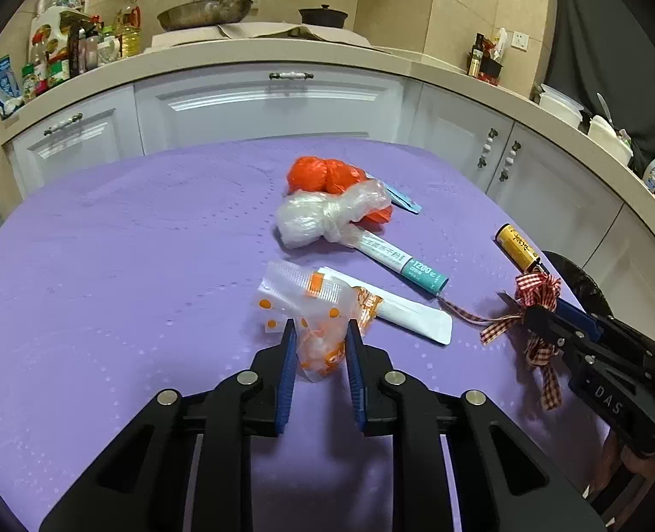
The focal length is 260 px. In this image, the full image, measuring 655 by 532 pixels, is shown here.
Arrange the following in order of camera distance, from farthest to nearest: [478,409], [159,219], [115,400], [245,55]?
[245,55], [159,219], [115,400], [478,409]

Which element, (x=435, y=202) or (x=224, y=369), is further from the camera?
(x=435, y=202)

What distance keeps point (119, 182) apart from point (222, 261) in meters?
0.22

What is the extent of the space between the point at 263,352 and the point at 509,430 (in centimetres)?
8.9

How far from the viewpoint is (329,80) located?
1.974ft

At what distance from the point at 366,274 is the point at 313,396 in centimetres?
9.5

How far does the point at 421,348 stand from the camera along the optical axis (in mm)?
149

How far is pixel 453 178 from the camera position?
13.38 inches

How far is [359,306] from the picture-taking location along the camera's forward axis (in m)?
0.13

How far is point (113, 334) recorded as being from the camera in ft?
0.40

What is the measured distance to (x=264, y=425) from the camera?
6.4 cm

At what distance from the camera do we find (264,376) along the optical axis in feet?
0.27

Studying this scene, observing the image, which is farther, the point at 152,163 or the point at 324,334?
the point at 152,163

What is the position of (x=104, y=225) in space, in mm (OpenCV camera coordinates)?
(-218, -39, 190)

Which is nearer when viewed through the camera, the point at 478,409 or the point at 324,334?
the point at 478,409

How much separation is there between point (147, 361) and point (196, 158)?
272 millimetres

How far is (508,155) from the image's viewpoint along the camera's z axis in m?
0.50

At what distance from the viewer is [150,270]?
0.536 ft

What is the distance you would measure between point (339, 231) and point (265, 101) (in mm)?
581

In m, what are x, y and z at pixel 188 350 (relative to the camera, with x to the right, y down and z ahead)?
(-0.078, 0.048, 0.129)

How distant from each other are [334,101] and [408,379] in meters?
0.77

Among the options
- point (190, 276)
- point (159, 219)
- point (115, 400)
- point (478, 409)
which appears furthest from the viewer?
point (159, 219)

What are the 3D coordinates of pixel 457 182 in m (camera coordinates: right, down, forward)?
(0.188, -0.120, 0.335)
